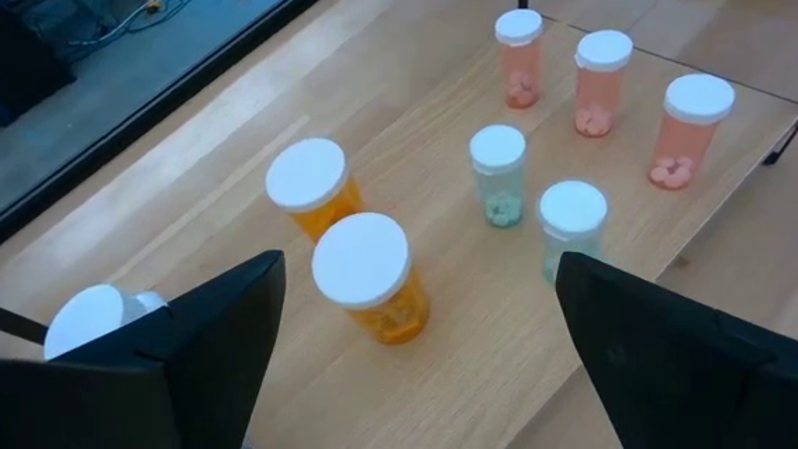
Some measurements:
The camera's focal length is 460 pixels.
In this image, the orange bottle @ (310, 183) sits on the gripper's left.
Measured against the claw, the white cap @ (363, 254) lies left.
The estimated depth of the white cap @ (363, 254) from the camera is 20 centimeters.
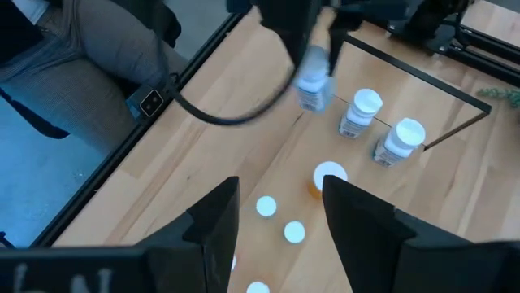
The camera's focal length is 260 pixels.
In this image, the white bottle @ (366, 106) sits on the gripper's right.
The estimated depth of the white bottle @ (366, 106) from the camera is 36 centimeters.
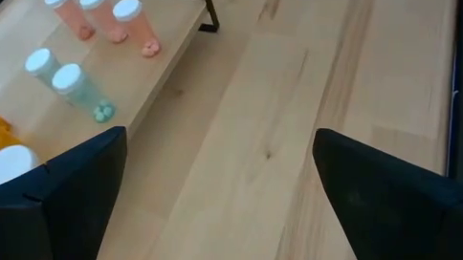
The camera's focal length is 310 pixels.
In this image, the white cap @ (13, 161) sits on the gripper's left.
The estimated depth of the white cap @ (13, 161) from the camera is 21 centimeters.
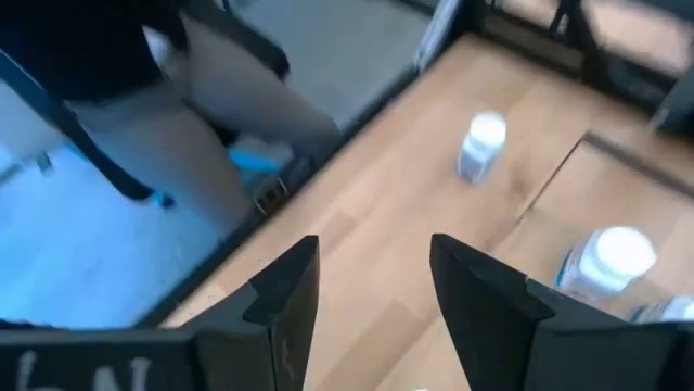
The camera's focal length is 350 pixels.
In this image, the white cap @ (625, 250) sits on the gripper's right.
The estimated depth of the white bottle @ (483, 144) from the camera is 40 centimeters.
